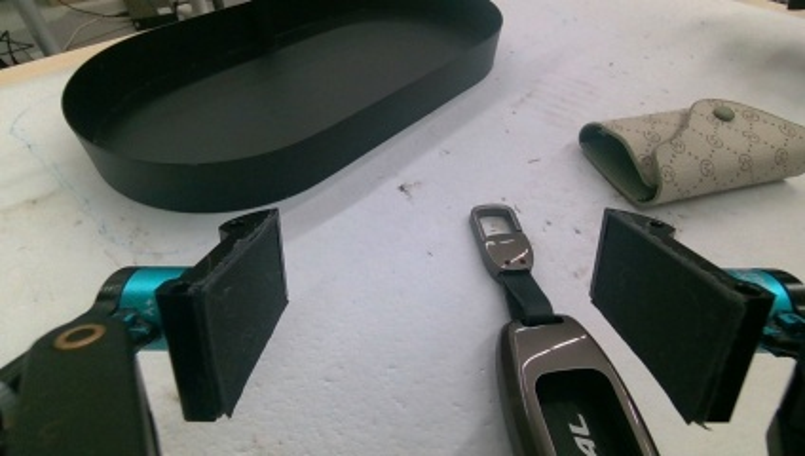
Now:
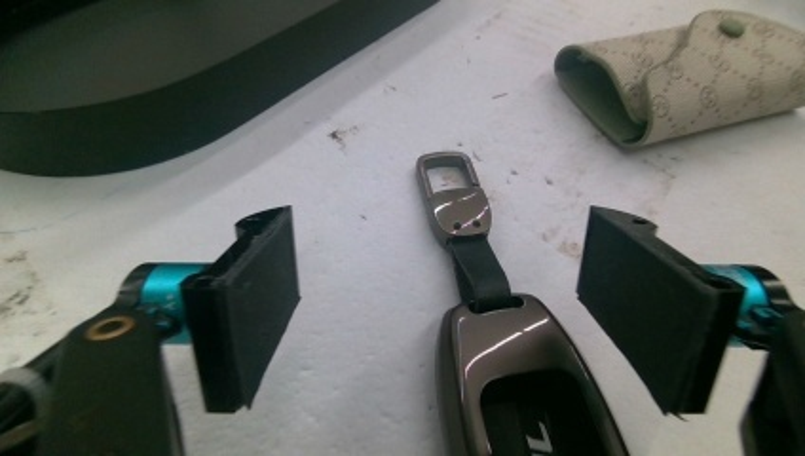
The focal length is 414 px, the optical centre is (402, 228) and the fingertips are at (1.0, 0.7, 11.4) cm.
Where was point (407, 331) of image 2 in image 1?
[470, 342]
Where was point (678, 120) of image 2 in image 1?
[683, 185]
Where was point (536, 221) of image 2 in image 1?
[568, 262]
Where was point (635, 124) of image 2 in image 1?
[647, 187]
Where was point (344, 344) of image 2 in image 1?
[421, 350]
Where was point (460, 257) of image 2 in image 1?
[511, 286]
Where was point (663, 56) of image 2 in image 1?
[668, 134]
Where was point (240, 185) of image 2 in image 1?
[330, 224]
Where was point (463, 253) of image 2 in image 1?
[513, 283]
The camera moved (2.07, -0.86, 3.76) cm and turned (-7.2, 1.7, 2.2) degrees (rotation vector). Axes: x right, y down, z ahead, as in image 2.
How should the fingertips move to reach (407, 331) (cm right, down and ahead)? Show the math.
Same point in image 1: (470, 342)
Lens distortion: small
Corrected for the turn = (470, 342) rotated by (7.2, -1.7, -2.2) degrees = (459, 285)
Shift in x = 459 − 407 = 52 px
Pixels from centre = 459 − 402 = 57 px
Depth = (focal length × move right − pixels from centre × move ahead) / shift = (414 × 2.07 − 57 × 3.76) / 52 = (856.98 − 214.32) / 52 = 642.66 / 52 = 12.4 cm
Right of the camera = (x − centre x) × depth / focal length = (407 − 402) × 12.4 / 414 = 0.1 cm
Down from the camera = (y − centre y) × depth / focal length = (331 − 228) × 12.4 / 414 = 3.1 cm
Offset = (right, down, depth) − fingertips = (0.1, 3.1, 12.4) − (1.0, 0.7, 11.4) = (-0.9, 2.4, 1.0) cm
Would the fingertips close on that exact spot? no
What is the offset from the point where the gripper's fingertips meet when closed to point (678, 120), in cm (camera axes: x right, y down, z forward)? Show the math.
Same point in image 1: (683, 185)
Lens distortion: small
Corrected for the turn = (683, 185) rotated by (7.2, -1.7, -2.2) degrees = (669, 122)
Shift in x = 669 − 678 = -9 px, too small to triangulate
Depth ≈ 16.5 cm
Right of the camera = (x − centre x) × depth / focal length = (678 − 402) × 16.5 / 414 = 11.0 cm
Down from the camera = (y − centre y) × depth / focal length = (120 − 228) × 16.5 / 414 = -4.3 cm
Offset = (right, down, depth) − fingertips = (11.0, -4.3, 16.5) − (1.0, 0.7, 11.4) = (10.0, -5.0, 5.1) cm
Would the fingertips close on that exact spot? no
